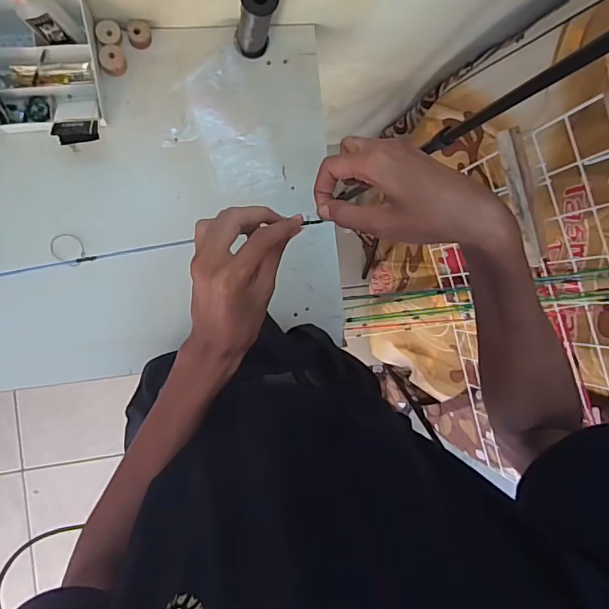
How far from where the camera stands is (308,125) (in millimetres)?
698

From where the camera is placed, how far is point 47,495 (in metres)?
1.28

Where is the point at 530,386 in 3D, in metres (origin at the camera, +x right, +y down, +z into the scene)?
(0.179, 0.064, 0.397)

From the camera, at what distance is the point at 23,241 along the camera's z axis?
2.108ft

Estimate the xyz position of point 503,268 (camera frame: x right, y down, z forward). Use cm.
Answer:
(13.8, -2.6, 34.1)

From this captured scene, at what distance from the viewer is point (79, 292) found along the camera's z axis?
0.64 m

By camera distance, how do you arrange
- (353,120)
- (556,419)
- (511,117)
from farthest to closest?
(353,120)
(511,117)
(556,419)

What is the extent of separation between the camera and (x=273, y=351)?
522 mm

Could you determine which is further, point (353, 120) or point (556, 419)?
point (353, 120)

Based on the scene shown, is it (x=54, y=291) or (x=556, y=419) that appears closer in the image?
(x=556, y=419)

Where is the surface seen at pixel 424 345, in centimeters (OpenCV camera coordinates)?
(29.5, 9.9, 122.0)

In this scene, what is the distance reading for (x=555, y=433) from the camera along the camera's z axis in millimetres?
407

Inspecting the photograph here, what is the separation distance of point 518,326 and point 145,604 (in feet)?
1.05

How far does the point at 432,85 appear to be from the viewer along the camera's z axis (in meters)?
1.01

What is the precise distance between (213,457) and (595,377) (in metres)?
0.56

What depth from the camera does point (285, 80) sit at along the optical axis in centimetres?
69.4

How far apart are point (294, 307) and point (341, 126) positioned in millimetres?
694

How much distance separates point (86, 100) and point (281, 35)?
304 mm

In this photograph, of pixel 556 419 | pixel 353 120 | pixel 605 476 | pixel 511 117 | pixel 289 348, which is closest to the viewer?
pixel 605 476

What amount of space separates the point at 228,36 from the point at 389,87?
0.47 meters

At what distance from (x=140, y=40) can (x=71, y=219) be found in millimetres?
272

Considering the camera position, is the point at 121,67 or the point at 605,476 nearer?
the point at 605,476

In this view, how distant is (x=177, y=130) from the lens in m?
0.67
